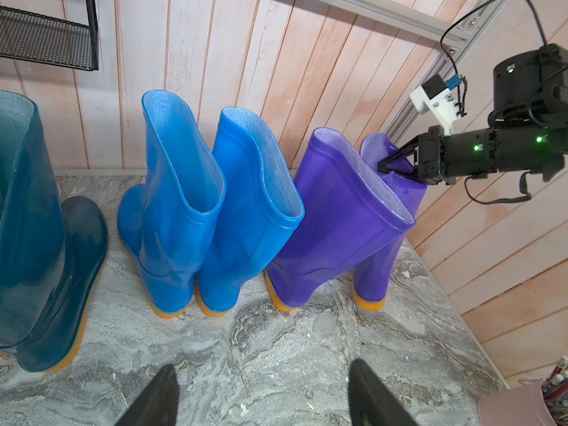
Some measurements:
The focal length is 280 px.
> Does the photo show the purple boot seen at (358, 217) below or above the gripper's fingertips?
above
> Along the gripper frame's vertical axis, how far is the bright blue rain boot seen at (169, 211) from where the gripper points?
down by 3.0 cm
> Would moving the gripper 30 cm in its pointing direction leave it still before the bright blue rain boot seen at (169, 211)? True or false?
false
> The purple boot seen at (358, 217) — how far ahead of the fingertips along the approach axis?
23.1 cm
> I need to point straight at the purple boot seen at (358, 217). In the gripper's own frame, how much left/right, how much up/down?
right by 11.2 cm, down by 6.5 cm
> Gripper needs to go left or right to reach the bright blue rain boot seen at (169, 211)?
left
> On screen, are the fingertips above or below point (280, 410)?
above
